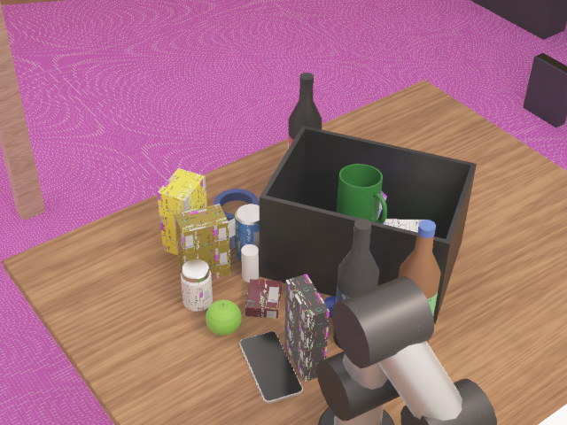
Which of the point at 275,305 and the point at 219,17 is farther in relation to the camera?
the point at 219,17

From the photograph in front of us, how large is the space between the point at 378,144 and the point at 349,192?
0.186m

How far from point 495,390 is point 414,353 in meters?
0.421

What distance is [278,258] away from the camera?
1.844 metres

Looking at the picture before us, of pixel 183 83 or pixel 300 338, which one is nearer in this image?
pixel 300 338

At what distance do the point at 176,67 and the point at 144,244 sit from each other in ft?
6.652

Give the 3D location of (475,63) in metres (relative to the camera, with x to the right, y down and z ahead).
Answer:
(0.841, -0.654, 3.924)

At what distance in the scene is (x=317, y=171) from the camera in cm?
199.4

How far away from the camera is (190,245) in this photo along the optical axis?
1809mm

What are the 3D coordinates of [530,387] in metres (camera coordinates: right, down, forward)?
(0.465, 0.329, 1.686)

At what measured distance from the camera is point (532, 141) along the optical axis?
3491 millimetres

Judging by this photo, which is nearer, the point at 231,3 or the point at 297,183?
the point at 297,183

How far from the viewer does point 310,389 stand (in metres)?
1.677

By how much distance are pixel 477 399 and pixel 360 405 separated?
0.608 ft

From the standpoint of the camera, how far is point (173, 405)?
1.644 meters

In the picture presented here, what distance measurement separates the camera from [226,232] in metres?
1.820

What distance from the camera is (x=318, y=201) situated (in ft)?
6.723
